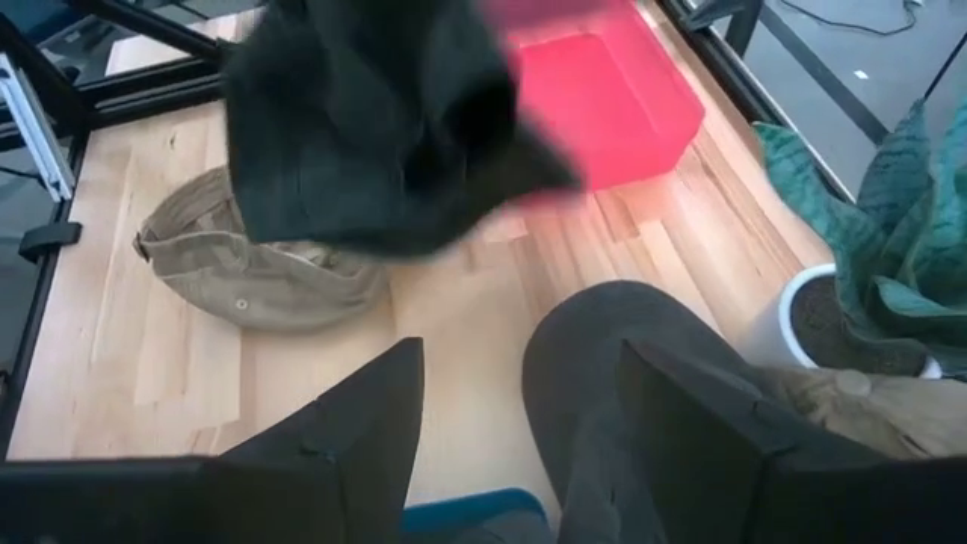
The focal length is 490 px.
Suppose someone pokes the tan hat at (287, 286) so it slides left in the picture; does it go away from the centre or toward the centre of the frame? Format: JSON
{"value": "away from the centre"}

Is the tan hat closer to the right or left edge of the photo? Format: JSON
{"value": "left"}

Splitting the image down the middle, would the right piece hold more or less of the plant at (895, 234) than the left piece? Format: JSON
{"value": "more"}

If the robot turns its camera a little to the right, does the plant move toward the middle of the view? Format: JSON
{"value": "yes"}

